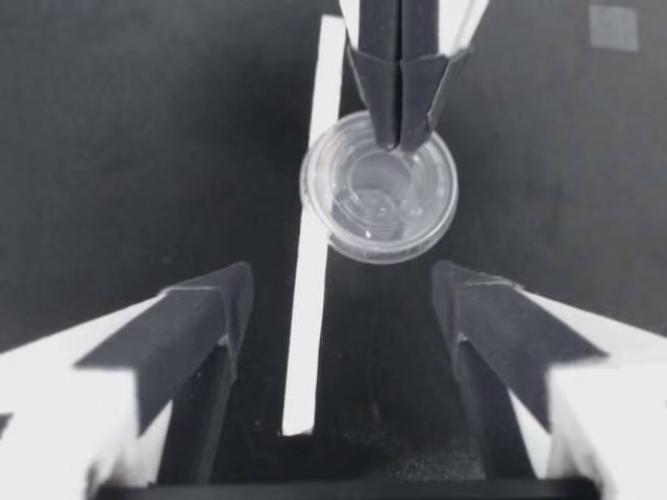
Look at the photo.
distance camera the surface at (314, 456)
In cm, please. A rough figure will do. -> 19cm.
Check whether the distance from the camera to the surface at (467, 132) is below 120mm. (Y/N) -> N.
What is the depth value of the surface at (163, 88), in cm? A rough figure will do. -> 22cm.
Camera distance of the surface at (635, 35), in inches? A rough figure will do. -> 10in.
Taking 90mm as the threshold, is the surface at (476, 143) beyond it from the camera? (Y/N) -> Y.
